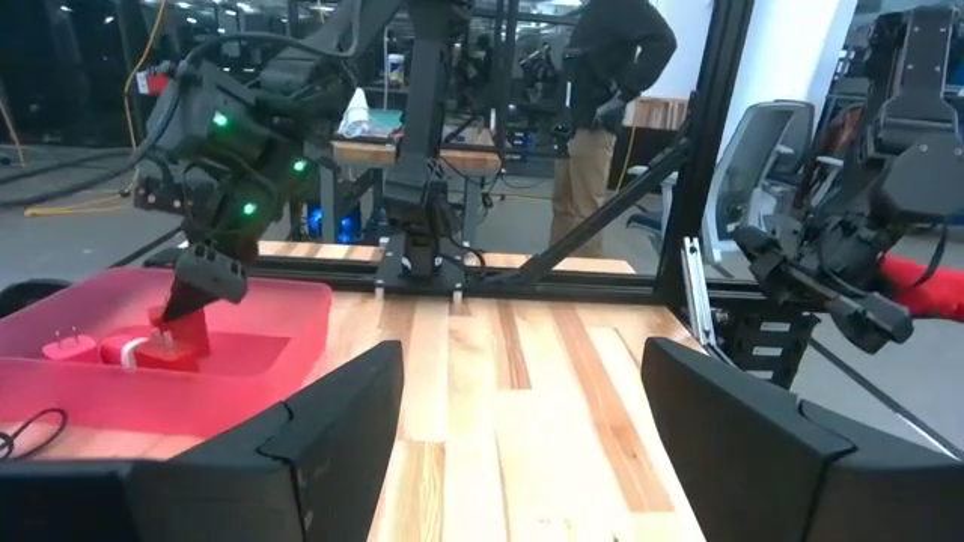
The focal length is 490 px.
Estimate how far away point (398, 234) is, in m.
0.81
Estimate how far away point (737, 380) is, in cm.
8.2
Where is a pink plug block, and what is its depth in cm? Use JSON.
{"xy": [76, 348], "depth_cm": 44.6}
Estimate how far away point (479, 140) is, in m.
2.14
